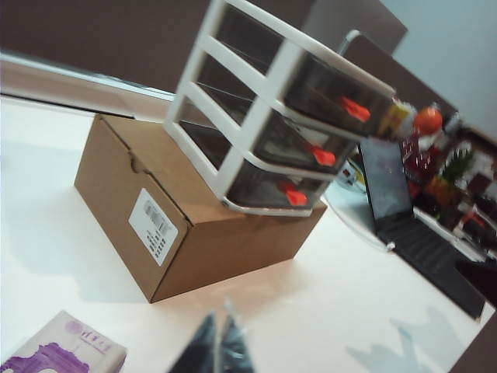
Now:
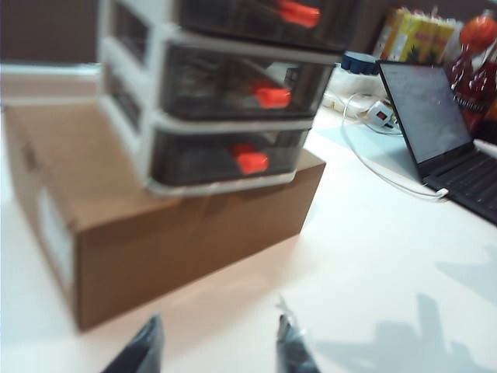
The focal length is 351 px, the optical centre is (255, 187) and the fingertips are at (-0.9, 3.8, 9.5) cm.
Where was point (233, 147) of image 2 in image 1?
[281, 185]
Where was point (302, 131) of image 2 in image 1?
[324, 182]
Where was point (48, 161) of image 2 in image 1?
[150, 168]
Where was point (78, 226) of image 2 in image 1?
[192, 220]
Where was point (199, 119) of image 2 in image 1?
[273, 162]
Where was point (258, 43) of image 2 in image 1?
[323, 121]
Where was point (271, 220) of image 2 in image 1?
[284, 243]
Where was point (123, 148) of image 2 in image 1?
[197, 167]
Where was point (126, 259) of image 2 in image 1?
[204, 251]
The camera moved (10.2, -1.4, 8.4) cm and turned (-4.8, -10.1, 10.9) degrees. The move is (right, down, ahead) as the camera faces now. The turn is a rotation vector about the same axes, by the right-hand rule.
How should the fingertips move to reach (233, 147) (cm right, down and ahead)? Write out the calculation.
In image 1: (281, 185)
Lens distortion: small
Without the rotation = (281, 185) rotated by (4.8, 10.1, -10.9) degrees = (341, 144)
Disparity in x = 341 − 233 = 108 px
Pixels from centre = 341 − 255 = 86 px
Depth = (focal length × move right − pixels from centre × move ahead) ÷ disparity = (351 × 10.2 − 86 × 8.4) ÷ 108 = (3580.2 − 722.4) ÷ 108 = 2857.8 ÷ 108 = 26.5 cm
Right of the camera = (x − centre x) × depth ÷ focal length = (233 − 255) × 26.5 ÷ 351 = -1.7 cm
Down from the camera = (y − centre y) × depth ÷ focal length = (147 − 187) × 26.5 ÷ 351 = -3.0 cm
From the fingertips = (right, down, depth) − fingertips = (-1.7, -3.0, 26.5) − (-0.9, 3.8, 9.5) = (-0.8, -6.8, 17.0) cm
Between the fingers? no
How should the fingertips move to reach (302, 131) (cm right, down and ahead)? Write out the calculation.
In image 1: (324, 182)
Lens distortion: small
Without the rotation = (324, 182) rotated by (4.8, 10.1, -10.9) degrees = (386, 132)
Disparity in x = 386 − 302 = 84 px
Pixels from centre = 386 − 255 = 131 px
Depth = (focal length × move right − pixels from centre × move ahead) ÷ disparity = (351 × 10.2 − 131 × 8.4) ÷ 84 = (3580.2 − 1100.4) ÷ 84 = 2479.8 ÷ 84 = 29.5 cm
Right of the camera = (x − centre x) × depth ÷ focal length = (302 − 255) × 29.5 ÷ 351 = 4.0 cm
Down from the camera = (y − centre y) × depth ÷ focal length = (131 − 187) × 29.5 ÷ 351 = -4.7 cm
From the fingertips = (right, down, depth) − fingertips = (4.0, -4.7, 29.5) − (-0.9, 3.8, 9.5) = (4.9, -8.5, 20.0) cm
Between the fingers? no
